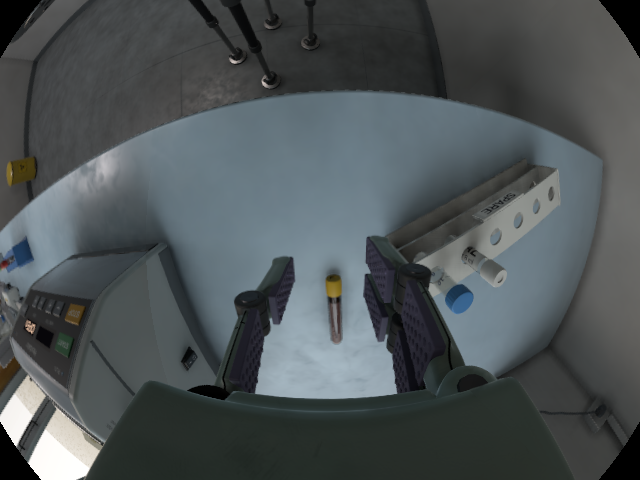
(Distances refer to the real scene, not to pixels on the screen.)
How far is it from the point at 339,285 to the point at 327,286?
0.51 inches

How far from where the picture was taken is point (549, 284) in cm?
29.2

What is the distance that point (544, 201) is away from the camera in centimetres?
16.5

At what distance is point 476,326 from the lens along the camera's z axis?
300 millimetres

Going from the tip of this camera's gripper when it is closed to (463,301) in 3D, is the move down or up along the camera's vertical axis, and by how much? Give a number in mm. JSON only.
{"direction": "down", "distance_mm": 23}

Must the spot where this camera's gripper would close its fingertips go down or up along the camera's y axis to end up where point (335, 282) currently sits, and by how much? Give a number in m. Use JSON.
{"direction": "down", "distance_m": 0.020}

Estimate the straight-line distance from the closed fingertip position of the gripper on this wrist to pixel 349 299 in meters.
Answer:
0.141

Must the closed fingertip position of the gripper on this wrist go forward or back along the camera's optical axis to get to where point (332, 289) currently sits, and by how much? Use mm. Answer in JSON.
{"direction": "forward", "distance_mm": 103}

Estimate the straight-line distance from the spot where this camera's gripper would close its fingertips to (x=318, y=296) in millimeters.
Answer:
133

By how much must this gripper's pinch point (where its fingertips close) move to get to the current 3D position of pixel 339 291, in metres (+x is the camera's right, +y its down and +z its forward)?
(0.015, 0.031, 0.106)

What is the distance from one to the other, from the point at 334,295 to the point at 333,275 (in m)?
0.022

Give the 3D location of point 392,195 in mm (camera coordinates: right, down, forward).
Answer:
(75, -46, 217)

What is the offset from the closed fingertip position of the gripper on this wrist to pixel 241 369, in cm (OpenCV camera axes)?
(-3.0, 1.5, -7.2)

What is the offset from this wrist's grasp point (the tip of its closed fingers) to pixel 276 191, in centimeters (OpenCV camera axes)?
(-4.8, -7.2, 8.2)

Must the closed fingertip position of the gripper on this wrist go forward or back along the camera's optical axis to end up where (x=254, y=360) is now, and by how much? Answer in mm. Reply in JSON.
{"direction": "back", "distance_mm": 59}

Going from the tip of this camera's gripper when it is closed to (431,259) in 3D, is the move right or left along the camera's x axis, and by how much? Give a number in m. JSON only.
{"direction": "right", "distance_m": 0.093}

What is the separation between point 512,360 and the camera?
380 millimetres

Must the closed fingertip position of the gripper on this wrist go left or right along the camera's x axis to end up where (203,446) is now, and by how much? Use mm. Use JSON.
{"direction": "left", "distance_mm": 24}

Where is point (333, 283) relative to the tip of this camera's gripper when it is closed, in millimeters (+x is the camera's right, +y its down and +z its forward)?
(8, 21, 101)
